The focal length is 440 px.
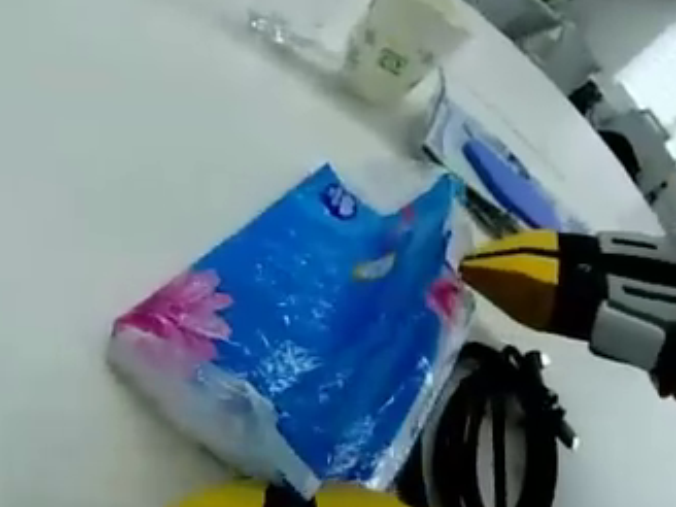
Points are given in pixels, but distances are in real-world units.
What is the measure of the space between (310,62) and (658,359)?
0.875 ft

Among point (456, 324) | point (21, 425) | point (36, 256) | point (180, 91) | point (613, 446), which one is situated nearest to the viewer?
point (21, 425)

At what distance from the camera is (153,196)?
17.2cm

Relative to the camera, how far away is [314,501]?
0.300 feet

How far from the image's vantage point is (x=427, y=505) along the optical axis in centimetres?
15.7

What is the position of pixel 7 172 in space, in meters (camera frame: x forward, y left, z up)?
(0.141, 0.136, 0.035)

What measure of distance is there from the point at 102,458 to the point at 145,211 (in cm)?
9.9

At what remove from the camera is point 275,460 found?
0.347ft

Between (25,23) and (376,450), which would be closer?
(376,450)

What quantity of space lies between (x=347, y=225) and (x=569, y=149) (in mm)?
435

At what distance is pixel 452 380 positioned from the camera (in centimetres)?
20.0

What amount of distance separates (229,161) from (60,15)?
0.494ft

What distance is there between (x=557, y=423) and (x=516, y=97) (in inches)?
15.46

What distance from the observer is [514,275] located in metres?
0.178

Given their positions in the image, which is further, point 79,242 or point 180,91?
point 180,91

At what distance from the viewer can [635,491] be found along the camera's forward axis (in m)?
0.247

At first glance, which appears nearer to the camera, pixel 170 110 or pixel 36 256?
pixel 36 256

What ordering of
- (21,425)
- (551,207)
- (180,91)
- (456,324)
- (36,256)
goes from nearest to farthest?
(21,425), (36,256), (456,324), (180,91), (551,207)

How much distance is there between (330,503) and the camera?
0.091 m

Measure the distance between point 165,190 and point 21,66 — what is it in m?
0.112

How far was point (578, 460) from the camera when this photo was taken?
22.5 cm

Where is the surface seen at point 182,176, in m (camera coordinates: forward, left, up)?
(0.184, 0.069, 0.035)

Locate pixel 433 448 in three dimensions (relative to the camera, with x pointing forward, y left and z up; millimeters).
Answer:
(174, -43, -84)
